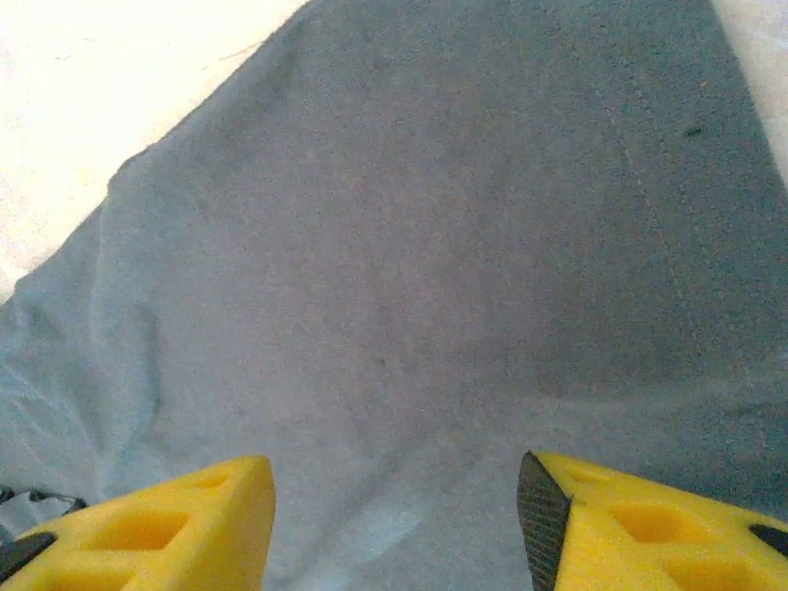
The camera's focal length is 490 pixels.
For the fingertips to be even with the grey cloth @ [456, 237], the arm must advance 4.7 cm.
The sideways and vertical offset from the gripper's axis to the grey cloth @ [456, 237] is 1.5 cm to the right and 3.3 cm up.
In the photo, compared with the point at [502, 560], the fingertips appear higher.
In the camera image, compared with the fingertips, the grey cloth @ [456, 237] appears higher.
